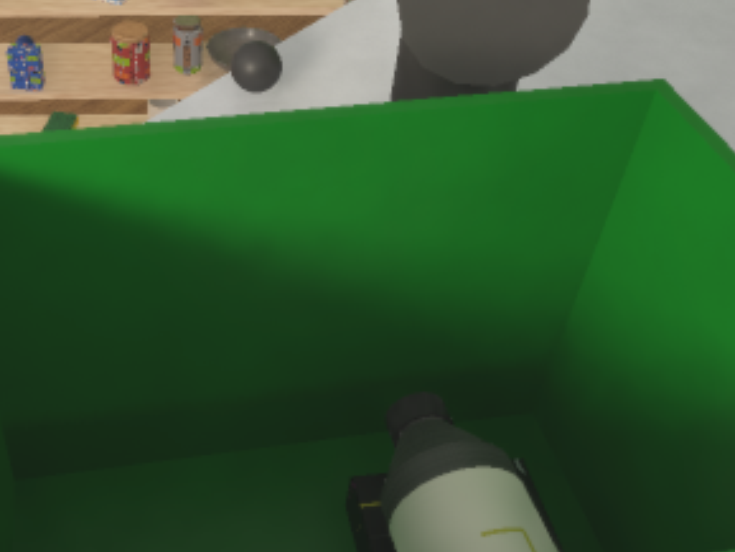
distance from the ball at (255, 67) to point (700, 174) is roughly 0.417 meters
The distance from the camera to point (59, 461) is 0.460 meters.
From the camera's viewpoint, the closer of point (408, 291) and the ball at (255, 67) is point (408, 291).
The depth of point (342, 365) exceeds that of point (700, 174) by 0.093 meters.
